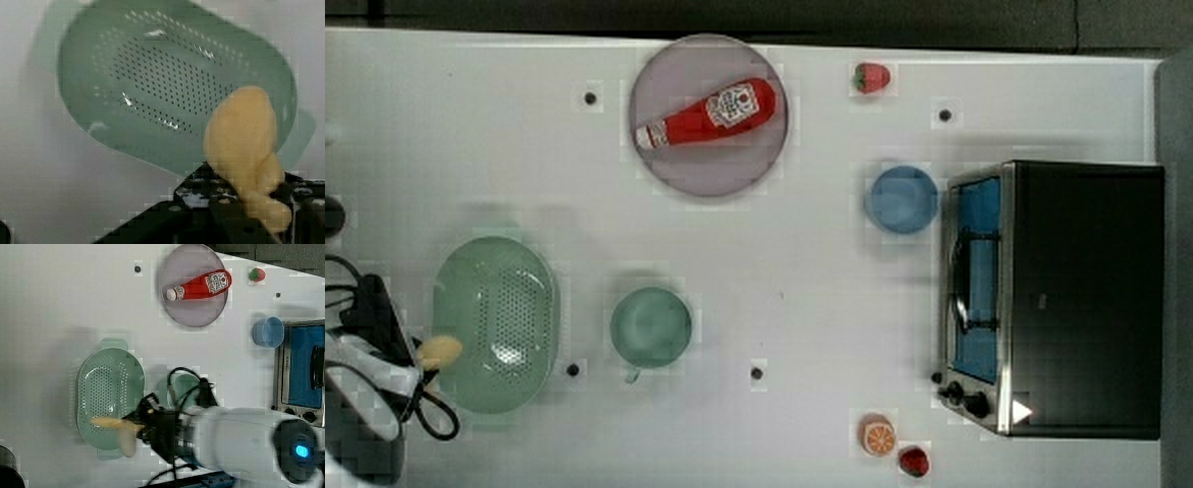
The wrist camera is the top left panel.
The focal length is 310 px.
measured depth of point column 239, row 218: 9.3 centimeters
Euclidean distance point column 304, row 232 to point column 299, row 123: 30.9 centimeters
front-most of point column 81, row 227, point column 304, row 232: Point column 304, row 232
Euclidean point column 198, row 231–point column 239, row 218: 1.8 centimeters
